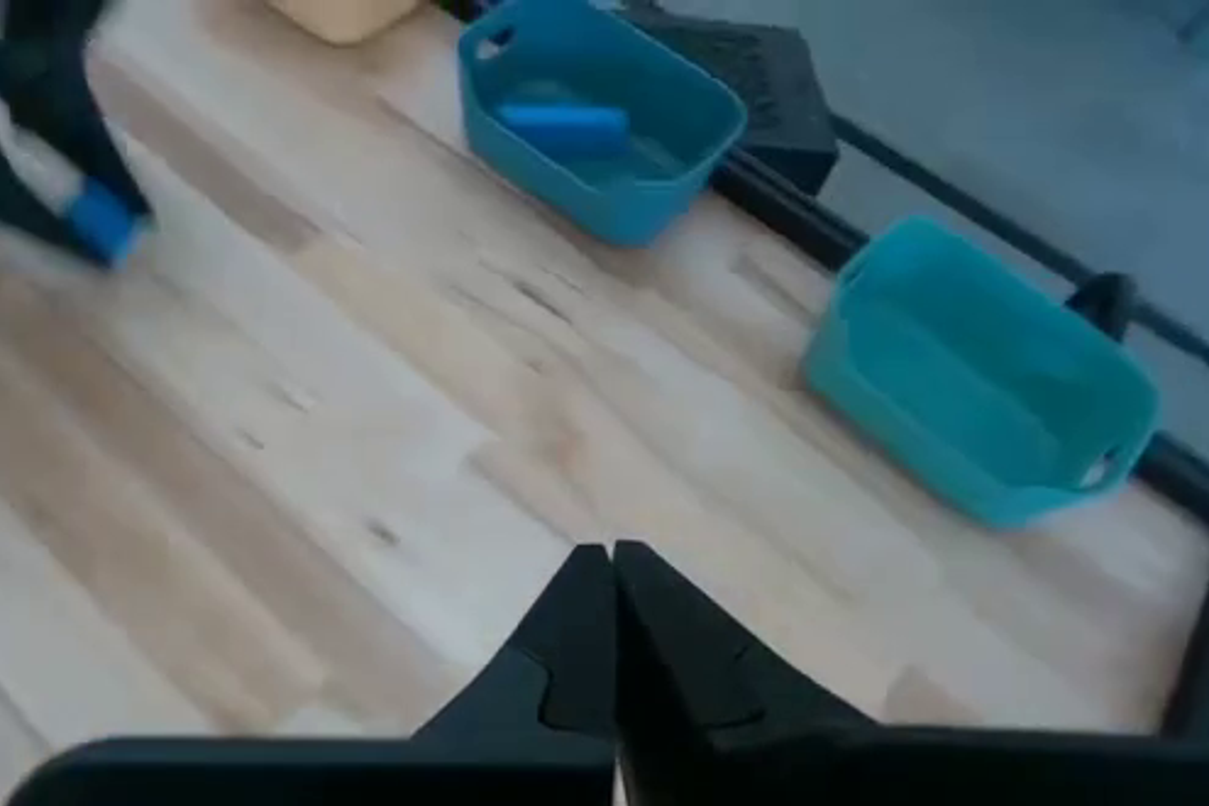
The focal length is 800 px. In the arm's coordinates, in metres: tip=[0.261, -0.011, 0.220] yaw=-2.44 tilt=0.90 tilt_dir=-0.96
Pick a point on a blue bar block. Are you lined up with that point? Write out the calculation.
Blue bar block: pixel (570, 130)
Spot straight below the gripper: (485, 794)
Offset right in the picture ≈ 0.034 m
Offset up in the picture ≈ 0.360 m
Picture right, in the arm's axes = (cos(yaw), sin(yaw)) = (cos(-2.44), sin(-2.44)) = (-0.764, -0.645)
Picture up, in the arm's axes = (-sin(yaw), cos(yaw)) = (0.645, -0.764)
Move = offset right * picture right + offset up * picture up = 0.034 * (-0.764, -0.645) + 0.360 * (0.645, -0.764) = (0.206, -0.297) m
New position = tip + move = (0.261, -0.011) + (0.206, -0.297) = (0.467, -0.308) m
Distance to move = sqrt(0.206^2 + (-0.297)^2) = 0.361 m
Lined up (within 0.02 m)? 0.361 >= 0.02, so no
